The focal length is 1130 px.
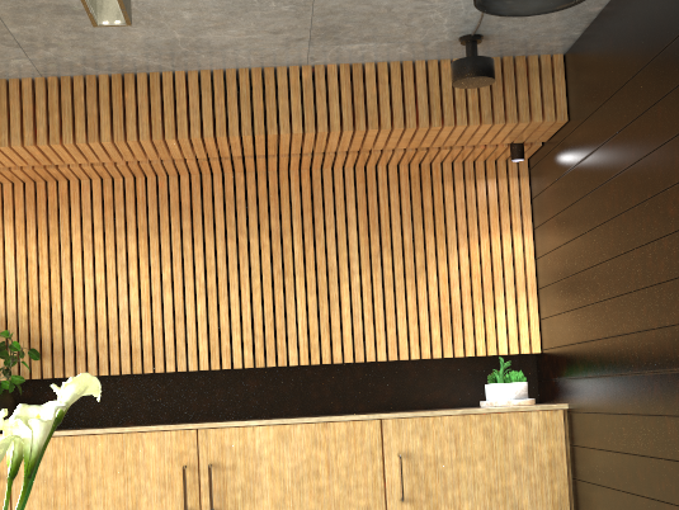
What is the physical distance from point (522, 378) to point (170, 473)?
256 cm

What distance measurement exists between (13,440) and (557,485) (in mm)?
5713

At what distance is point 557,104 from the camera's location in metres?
7.23

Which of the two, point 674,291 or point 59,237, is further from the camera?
point 59,237

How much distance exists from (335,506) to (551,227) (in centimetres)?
239

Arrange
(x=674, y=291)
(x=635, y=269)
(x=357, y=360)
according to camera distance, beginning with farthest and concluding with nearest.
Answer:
(x=357, y=360) > (x=635, y=269) > (x=674, y=291)

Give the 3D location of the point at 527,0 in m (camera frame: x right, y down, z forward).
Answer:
(0.80, -1.08, 4.88)

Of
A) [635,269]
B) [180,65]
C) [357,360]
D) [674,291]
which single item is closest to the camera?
[674,291]

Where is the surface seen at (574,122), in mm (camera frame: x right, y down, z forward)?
(1458, -822, 7111)

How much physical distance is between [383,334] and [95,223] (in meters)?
2.23

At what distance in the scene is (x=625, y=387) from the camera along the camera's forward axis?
248 inches

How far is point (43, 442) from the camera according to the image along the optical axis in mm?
2196

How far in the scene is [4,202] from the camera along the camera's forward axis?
26.5 ft

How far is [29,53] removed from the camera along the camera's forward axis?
6599mm

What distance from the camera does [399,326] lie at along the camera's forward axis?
320 inches

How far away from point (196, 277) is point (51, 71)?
73.8 inches

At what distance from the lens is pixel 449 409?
7.97 metres

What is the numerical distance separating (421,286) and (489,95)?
1.60 m

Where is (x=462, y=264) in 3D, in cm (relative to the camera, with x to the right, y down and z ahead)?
(89, 7, 822)

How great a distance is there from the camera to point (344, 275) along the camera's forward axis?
26.8ft

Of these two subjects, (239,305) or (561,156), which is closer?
(561,156)

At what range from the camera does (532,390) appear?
834cm

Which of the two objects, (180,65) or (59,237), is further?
(59,237)
